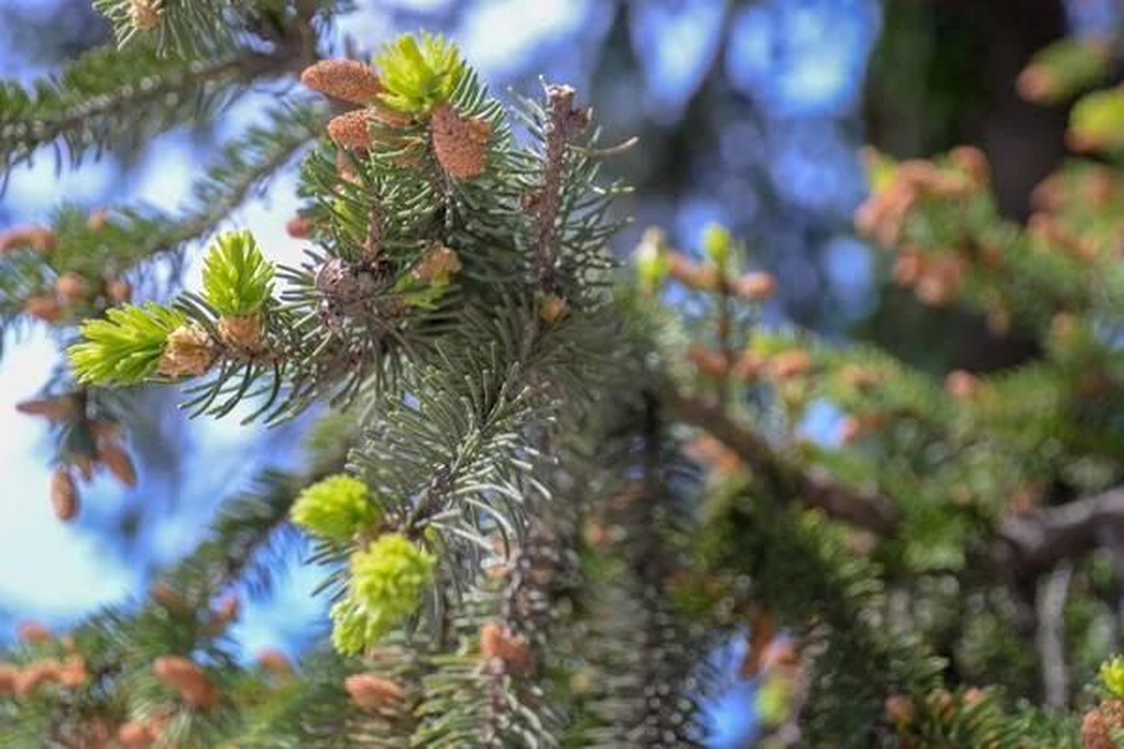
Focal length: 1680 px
Question: need width of the bright green bud near [381, 592]
Tell me briefly.
Answer: Around 0.016 m across.

Question: The bright green bud near [381, 592], length end to end? Answer in a sentence.
Answer: It's about 0.028 m long.

Question: Does a 0.02 m opening suffice to grasp the small brown cone near [343, 81] across its width? Return a boolean.
Answer: true

Question: length the small brown cone near [343, 81] please
Tell me briefly.
Answer: Roughly 0.019 m.

